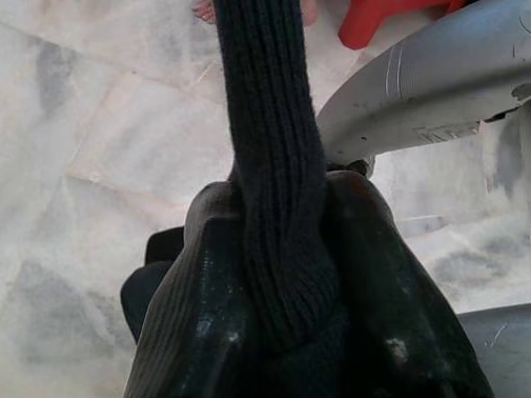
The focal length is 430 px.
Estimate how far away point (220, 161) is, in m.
0.892
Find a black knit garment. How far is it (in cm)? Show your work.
Location: (289, 271)
Edge pixels: (234, 143), (317, 133)
Size in the image = √((317 - 234)² + (143 - 133)²) = 84 px
Physical size ≈ 1.3 cm
Depth = focal length × physical size / size in the image = 430 × 1.3 / 84 = 6.7 cm
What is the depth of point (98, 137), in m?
0.872
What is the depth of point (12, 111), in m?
0.868
